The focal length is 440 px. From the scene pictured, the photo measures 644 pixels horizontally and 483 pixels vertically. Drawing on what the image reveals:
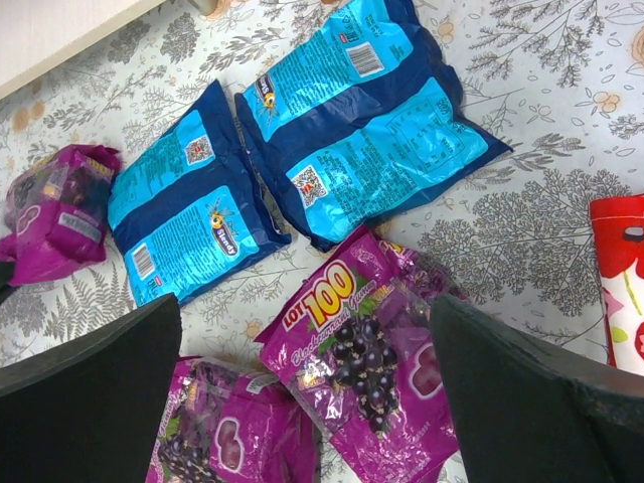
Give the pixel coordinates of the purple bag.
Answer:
(369, 362)

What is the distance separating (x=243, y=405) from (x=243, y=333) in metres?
0.095

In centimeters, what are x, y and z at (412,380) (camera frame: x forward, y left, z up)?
(28.8, -5.9, -9.2)

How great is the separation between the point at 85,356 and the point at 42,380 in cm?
1.4

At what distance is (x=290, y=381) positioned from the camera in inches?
12.66

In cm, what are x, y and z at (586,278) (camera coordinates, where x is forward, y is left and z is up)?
(30.9, -18.5, -2.6)

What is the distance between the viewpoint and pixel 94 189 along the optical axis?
465mm

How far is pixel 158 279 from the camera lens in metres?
0.413

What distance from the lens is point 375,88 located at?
35.8 centimetres

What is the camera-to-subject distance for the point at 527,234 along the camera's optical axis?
1.079 feet

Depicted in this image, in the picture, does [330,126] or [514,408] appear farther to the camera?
[330,126]

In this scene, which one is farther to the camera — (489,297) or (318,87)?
(318,87)

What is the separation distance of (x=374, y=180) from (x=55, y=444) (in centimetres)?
29.5

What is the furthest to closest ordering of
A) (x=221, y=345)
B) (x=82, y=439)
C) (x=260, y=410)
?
(x=221, y=345), (x=260, y=410), (x=82, y=439)

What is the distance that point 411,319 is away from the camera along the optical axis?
0.311 m

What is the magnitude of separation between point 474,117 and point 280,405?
27.4cm

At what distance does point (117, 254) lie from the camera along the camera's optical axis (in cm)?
49.8

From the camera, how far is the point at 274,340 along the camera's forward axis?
1.084 ft
